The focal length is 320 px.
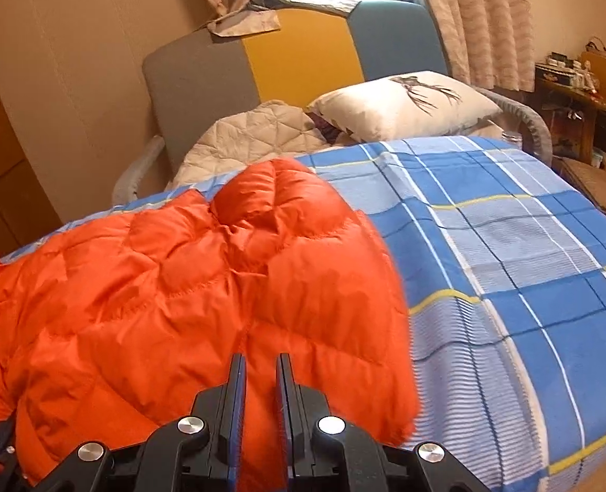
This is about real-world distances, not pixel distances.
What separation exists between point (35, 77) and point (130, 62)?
0.549 meters

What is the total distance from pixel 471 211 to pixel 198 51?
3.470 ft

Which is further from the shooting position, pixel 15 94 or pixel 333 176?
pixel 15 94

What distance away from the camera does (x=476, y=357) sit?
0.196 meters

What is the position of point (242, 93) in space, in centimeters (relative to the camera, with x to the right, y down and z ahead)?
(-19.4, -53.9, 103.2)

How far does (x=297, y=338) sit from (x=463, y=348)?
148 mm

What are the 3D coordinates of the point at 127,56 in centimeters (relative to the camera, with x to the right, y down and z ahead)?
(-74.1, -88.9, 113.0)

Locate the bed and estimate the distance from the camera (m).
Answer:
[525,312], 0.221 m

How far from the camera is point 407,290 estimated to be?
0.265 meters

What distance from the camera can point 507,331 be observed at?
0.209 metres

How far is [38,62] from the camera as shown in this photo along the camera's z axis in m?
1.007

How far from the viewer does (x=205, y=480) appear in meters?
0.056

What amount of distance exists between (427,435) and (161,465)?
167mm

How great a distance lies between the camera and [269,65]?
1004mm

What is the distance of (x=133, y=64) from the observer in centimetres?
115.6

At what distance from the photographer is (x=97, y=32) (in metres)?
1.024

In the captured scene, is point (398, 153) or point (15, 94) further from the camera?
point (15, 94)

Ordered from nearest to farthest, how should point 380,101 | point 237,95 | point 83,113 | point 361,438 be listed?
point 361,438
point 380,101
point 237,95
point 83,113
